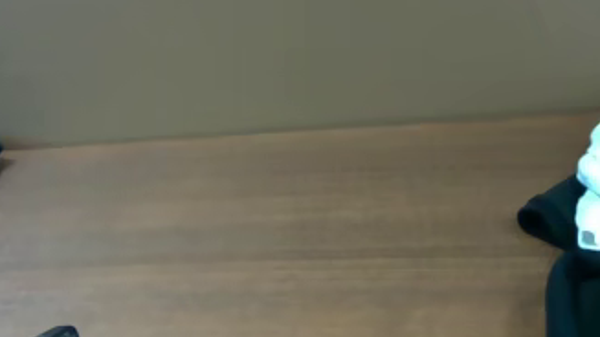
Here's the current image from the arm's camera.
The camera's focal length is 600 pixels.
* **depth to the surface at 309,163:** 0.579 meters
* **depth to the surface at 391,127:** 0.618 meters
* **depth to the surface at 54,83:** 0.684 meters
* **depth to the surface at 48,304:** 0.456 meters
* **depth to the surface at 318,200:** 0.516 meters
